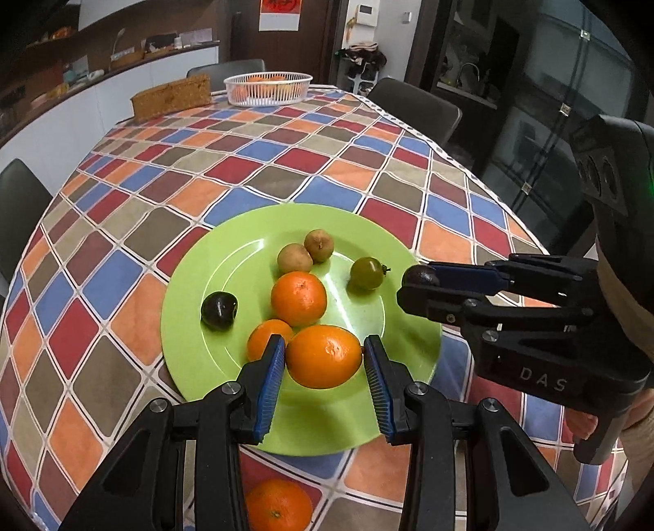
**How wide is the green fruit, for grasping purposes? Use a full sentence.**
The true width of the green fruit is 28mm.

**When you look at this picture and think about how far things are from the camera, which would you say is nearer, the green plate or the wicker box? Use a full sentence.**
Of the green plate and the wicker box, the shallower in depth is the green plate.

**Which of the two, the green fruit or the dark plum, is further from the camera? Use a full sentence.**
Between the green fruit and the dark plum, the greater distance from the camera belongs to the green fruit.

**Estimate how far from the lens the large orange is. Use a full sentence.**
From the lens, the large orange is about 107mm away.

